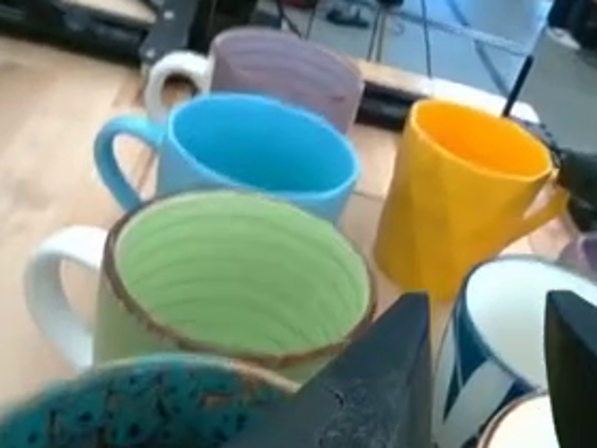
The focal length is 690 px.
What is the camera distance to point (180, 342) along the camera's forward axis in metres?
0.205

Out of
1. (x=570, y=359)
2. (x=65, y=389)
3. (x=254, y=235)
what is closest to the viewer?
(x=570, y=359)

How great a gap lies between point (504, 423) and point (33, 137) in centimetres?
44.6

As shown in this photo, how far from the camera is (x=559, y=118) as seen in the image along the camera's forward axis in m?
3.344

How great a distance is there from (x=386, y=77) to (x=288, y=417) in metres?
0.800

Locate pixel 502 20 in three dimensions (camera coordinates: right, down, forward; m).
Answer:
(1.292, -1.299, 4.205)

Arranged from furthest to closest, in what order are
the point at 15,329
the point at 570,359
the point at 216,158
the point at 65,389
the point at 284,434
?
1. the point at 15,329
2. the point at 216,158
3. the point at 65,389
4. the point at 570,359
5. the point at 284,434

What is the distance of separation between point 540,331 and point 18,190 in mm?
367

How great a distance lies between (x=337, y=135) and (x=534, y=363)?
0.161 meters

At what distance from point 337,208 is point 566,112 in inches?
136.99

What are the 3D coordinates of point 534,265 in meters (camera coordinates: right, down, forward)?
(0.097, 0.017, 0.274)

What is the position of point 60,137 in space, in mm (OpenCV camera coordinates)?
(-172, -65, 553)

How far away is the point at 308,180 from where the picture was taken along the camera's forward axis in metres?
0.355

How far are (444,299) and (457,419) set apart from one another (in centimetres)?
18.7

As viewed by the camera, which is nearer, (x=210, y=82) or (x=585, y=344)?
(x=585, y=344)

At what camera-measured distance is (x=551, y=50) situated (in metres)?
4.324

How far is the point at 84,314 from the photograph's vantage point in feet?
1.353

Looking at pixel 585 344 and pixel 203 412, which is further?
pixel 203 412

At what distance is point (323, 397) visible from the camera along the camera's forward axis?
72 mm

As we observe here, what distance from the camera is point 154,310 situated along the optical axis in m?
0.255

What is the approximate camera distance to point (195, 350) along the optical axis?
8.07 inches

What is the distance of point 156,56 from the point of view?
64.6cm

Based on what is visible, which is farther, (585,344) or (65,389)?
(65,389)
